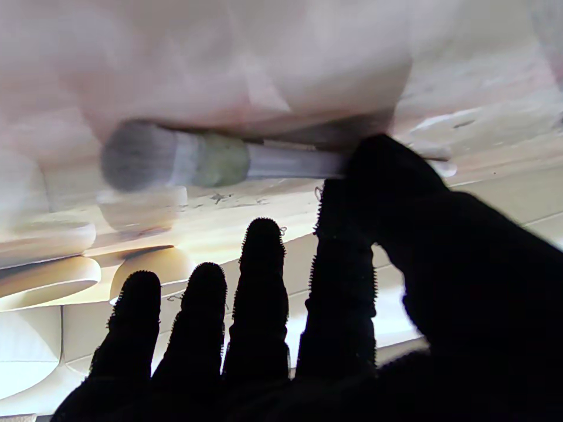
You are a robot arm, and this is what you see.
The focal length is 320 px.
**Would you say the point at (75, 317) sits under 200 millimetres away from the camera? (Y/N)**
N.

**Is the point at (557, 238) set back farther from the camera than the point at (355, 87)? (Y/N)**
Y.

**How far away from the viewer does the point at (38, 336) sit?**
412 millimetres.

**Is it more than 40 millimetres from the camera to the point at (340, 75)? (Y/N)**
Y.

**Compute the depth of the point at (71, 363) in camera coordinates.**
402 millimetres.

